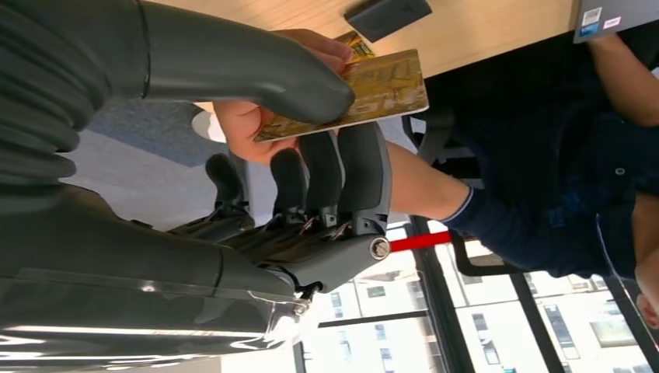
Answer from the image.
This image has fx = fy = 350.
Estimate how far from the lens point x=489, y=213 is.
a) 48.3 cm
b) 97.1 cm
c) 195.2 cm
a
